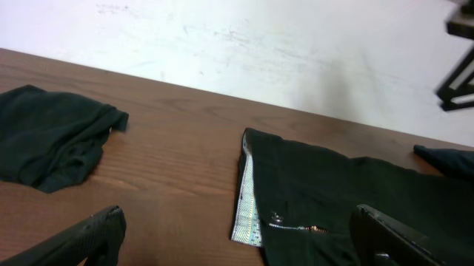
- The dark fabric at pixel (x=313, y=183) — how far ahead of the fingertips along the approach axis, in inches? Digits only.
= 9.3
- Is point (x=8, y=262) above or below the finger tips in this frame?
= below
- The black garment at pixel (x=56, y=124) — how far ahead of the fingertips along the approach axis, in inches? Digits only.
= 8.5
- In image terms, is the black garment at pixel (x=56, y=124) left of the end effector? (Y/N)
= Y
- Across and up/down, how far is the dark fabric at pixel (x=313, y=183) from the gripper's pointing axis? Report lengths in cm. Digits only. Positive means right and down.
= (11.8, 16.7)
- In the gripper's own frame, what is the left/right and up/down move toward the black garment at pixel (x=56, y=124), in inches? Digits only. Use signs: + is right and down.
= (-9.5, 2.2)
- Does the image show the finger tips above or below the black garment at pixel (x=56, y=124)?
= below
